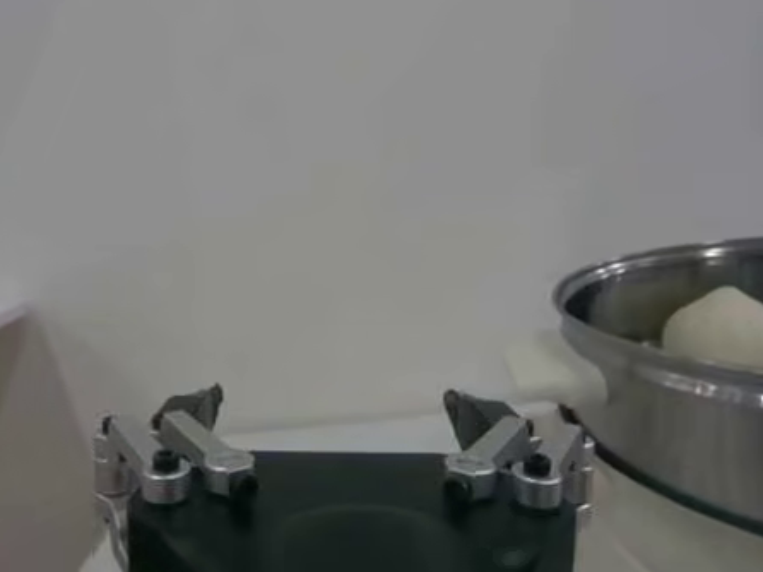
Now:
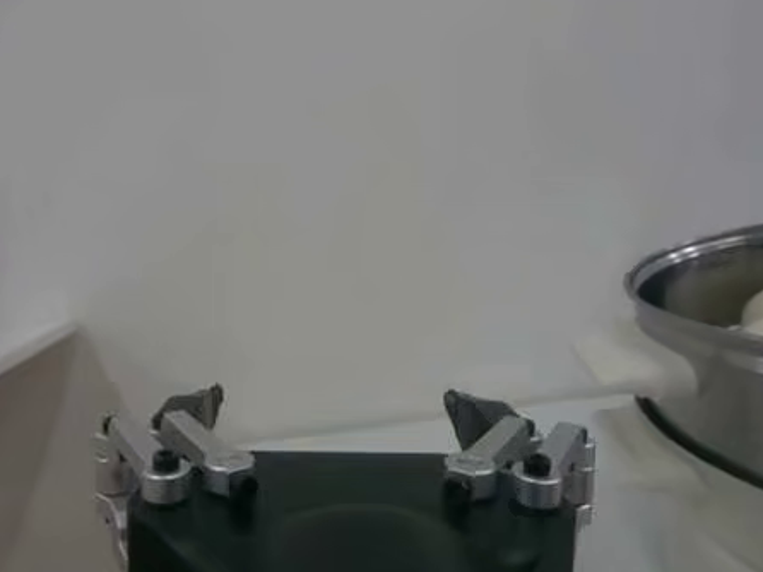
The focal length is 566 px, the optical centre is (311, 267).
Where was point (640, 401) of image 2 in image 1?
[563, 410]
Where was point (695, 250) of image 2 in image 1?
[621, 267]
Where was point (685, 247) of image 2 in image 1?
[612, 263]
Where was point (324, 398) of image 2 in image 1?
[273, 393]
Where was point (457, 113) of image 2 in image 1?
[416, 121]
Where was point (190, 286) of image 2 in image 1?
[145, 276]
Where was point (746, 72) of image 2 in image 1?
[688, 101]
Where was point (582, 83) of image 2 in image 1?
[537, 99]
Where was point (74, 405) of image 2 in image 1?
[20, 390]
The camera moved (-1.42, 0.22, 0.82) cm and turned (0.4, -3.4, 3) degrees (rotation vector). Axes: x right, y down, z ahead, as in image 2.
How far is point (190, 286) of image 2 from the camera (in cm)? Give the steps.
Match in image 1: (145, 276)
Lens distortion: small
With the camera's turn undone = (145, 276) rotated by (-0.4, 3.4, -3) degrees = (182, 287)
Disparity in x = 182 − 190 = -8 px, too small to triangulate
Estimated depth ≈ 71.9 cm
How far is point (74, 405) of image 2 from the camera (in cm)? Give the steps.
Match in image 1: (20, 390)
Lens distortion: small
With the camera's turn undone = (20, 390) rotated by (-0.4, 3.4, -3) degrees = (67, 405)
Disparity in x = 67 − 74 = -7 px, too small to triangulate
Estimated depth ≈ 77.9 cm
